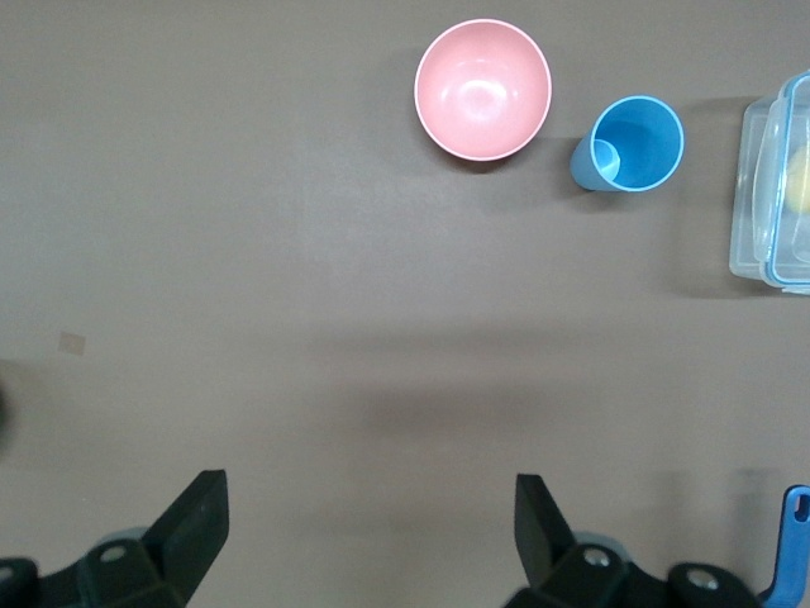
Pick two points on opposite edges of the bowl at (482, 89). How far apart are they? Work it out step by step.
Real size ≈ 13.7 cm
Edges: (414, 89), (551, 89)
Size in pixels = 551 - 414 = 137 px
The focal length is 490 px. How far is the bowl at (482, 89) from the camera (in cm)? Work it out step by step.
Distance = focal length · real size / size in pixels = 490 · 13.7 / 137 = 49.0 cm
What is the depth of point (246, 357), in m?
0.570
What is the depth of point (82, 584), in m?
0.097
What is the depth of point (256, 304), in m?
0.563
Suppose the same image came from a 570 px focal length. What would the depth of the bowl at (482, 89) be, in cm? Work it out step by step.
Distance = focal length · real size / size in pixels = 570 · 13.7 / 137 = 57.0 cm
